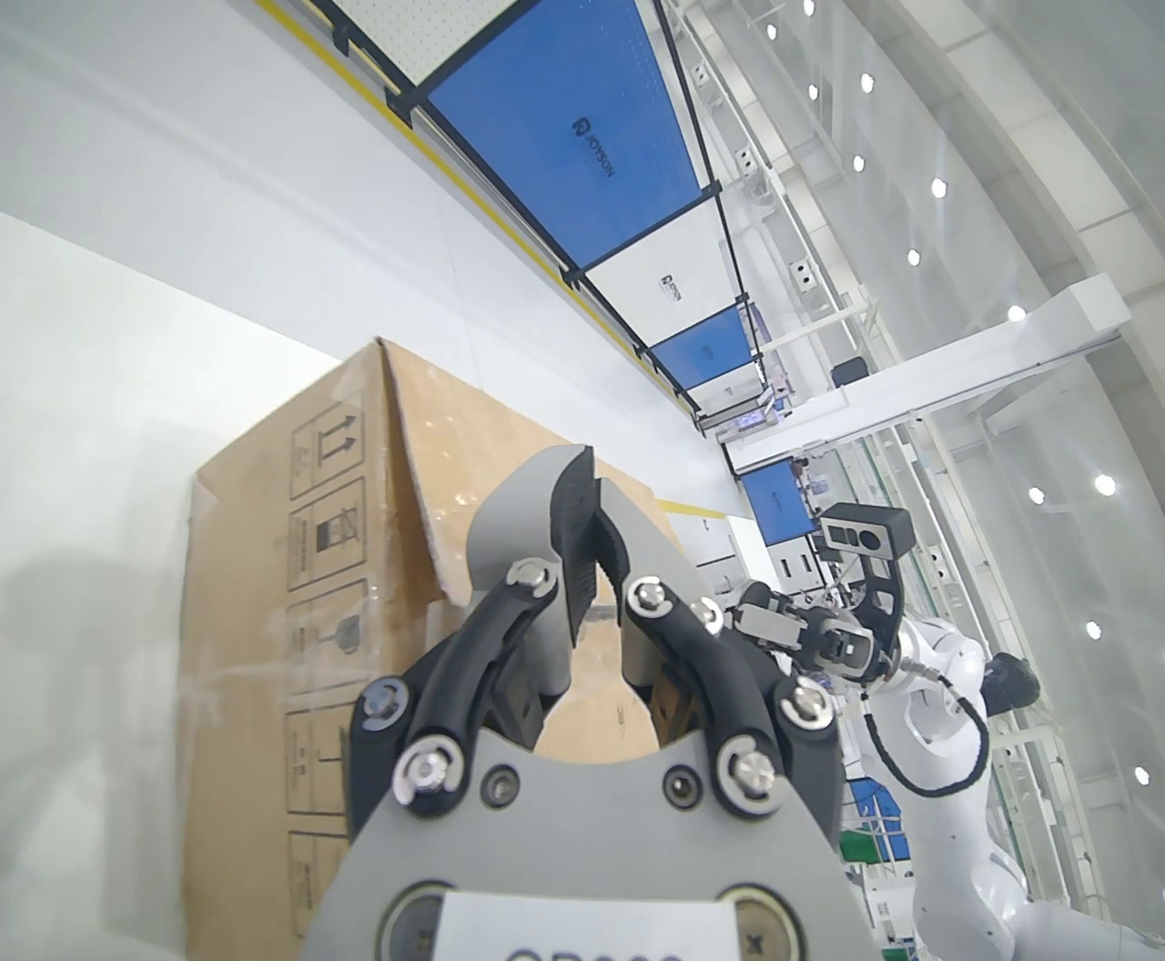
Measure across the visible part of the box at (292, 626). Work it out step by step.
Actual size ≈ 22.9 cm
Edges: (184, 835), (429, 364)
Size in pixels = √((429 - 184)² + (835 - 364)²) = 531 px
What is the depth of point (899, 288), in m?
6.10
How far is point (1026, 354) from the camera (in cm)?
451.5
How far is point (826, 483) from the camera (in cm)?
690.2
